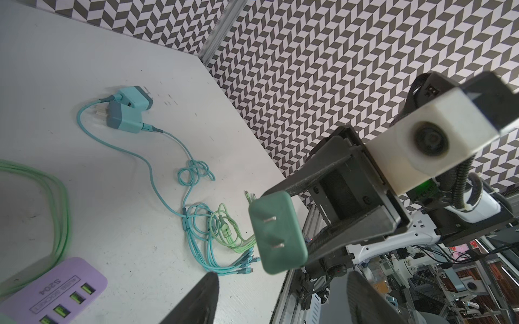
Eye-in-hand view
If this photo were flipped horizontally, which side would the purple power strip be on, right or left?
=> Right
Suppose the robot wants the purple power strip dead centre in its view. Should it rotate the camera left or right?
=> Left
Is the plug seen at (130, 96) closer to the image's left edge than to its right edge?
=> Yes
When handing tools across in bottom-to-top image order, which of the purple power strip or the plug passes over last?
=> The plug
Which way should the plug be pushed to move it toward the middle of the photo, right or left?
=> Right
